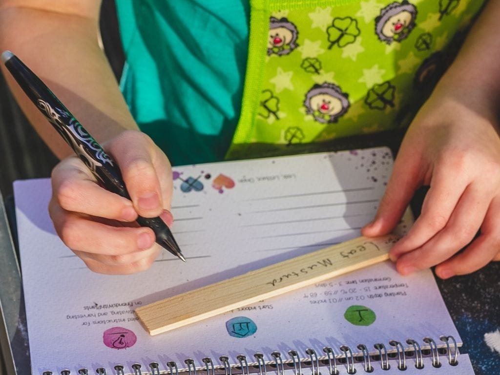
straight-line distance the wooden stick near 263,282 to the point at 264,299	0.3 in.
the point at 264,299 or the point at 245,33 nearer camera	The point at 264,299.
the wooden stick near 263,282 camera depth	18.9 in.
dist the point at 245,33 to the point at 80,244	6.9 in.
